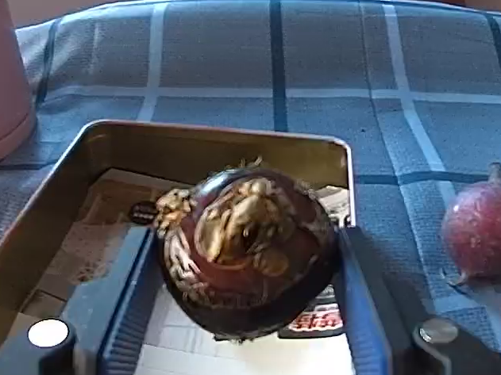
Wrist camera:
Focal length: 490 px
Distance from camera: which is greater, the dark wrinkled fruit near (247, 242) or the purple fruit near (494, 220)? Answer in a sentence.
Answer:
Of the dark wrinkled fruit near (247, 242) and the purple fruit near (494, 220), the one with the larger depth is the purple fruit.
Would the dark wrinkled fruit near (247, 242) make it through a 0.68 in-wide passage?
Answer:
no
